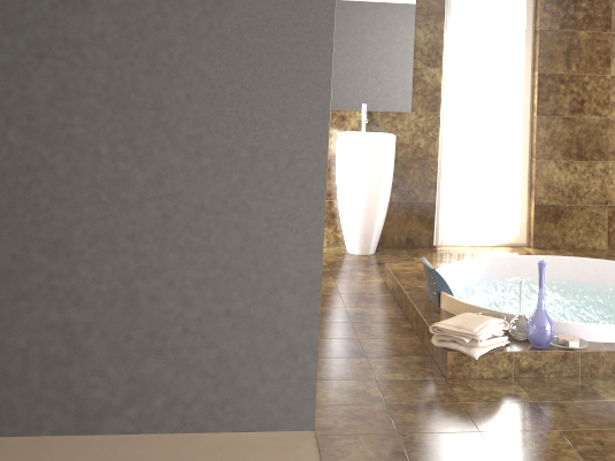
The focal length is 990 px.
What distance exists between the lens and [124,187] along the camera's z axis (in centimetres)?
416

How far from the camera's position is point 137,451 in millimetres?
4163

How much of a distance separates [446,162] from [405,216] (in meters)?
0.54

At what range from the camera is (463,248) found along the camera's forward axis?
822cm

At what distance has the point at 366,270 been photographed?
7.34 metres

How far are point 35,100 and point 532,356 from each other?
263 centimetres

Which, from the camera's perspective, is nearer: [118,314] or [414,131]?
[118,314]

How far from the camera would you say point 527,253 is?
8103 mm

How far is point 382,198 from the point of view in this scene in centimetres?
774

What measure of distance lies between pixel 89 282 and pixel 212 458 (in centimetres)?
81

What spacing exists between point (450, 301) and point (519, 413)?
1.20 metres

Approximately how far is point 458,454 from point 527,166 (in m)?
4.51

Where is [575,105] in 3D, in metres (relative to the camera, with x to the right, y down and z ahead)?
(2.20, -0.98, 8.12)

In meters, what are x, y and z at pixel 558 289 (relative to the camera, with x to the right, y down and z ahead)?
(1.59, 0.37, 6.54)

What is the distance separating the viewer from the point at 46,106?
4080mm

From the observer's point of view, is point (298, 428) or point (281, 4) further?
point (298, 428)

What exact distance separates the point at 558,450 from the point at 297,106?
1694 mm

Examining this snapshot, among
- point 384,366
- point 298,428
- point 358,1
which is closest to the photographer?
point 298,428

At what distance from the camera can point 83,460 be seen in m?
4.08

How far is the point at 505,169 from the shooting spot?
10800mm

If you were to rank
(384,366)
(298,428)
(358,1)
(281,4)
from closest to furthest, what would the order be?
1. (281,4)
2. (298,428)
3. (384,366)
4. (358,1)

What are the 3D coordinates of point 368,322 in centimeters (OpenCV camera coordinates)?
(35, 50, 600)
